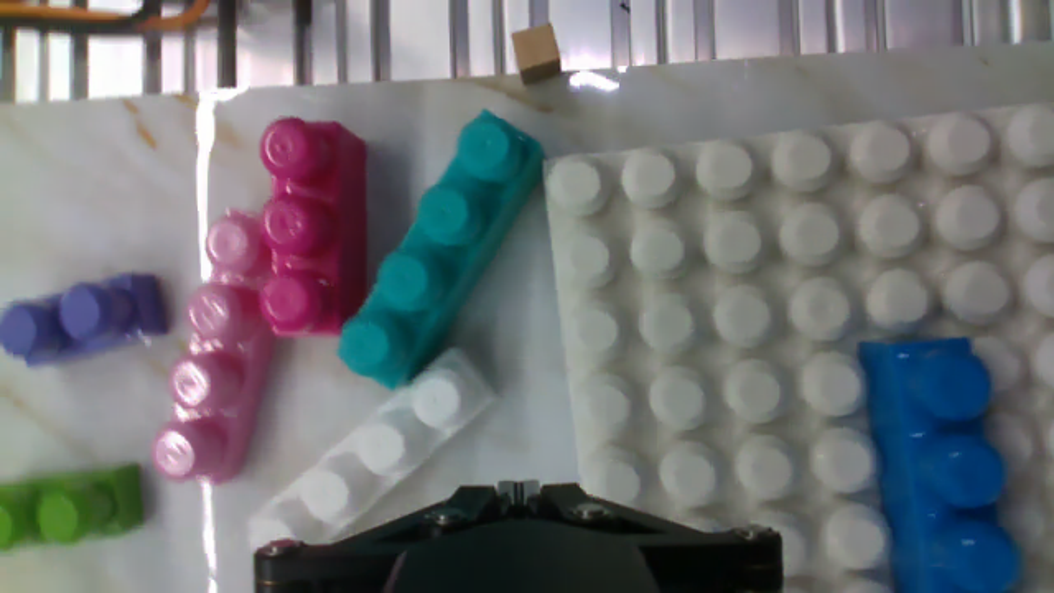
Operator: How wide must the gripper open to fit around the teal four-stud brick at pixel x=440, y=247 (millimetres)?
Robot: about 40 mm
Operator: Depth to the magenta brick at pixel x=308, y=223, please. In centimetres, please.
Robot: about 31.5 cm
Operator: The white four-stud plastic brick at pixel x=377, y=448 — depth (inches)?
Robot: about 12.9 in
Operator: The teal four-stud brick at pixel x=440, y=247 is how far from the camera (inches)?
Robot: about 12.6 in
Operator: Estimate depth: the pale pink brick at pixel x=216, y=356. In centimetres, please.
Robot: about 34.1 cm
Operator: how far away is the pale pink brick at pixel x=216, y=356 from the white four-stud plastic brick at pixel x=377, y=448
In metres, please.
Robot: about 0.087 m
